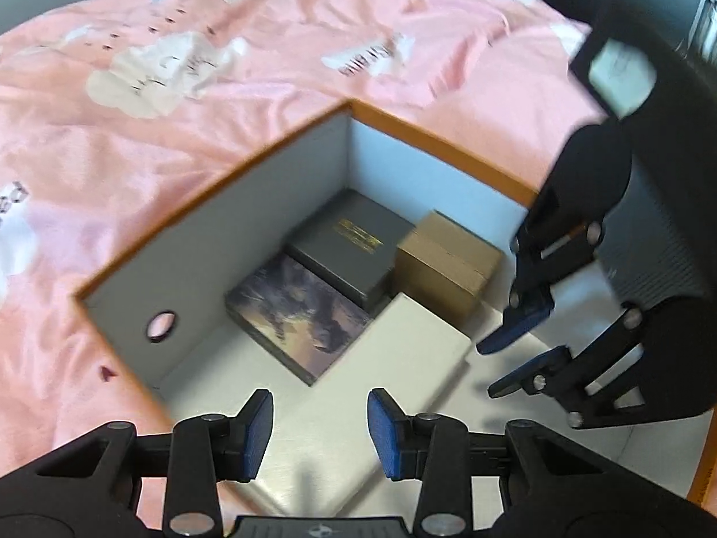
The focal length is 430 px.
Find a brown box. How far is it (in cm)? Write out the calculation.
Location: (447, 270)
Edges: (402, 241), (484, 293)
Apparent span = sqrt((484 - 402)**2 + (293 - 241)**2) = 97 px
Real span ~ 5.7 cm
Distance = focal length * real span / apparent span = 430 * 5.7 / 97 = 25.3 cm
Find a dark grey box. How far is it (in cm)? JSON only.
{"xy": [352, 247], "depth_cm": 27.3}
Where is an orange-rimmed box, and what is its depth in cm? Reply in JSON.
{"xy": [436, 144], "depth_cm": 22.6}
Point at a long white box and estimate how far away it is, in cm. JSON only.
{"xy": [392, 374], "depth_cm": 21.9}
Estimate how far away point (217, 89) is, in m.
0.40
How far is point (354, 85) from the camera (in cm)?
38.6
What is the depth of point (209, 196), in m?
0.21
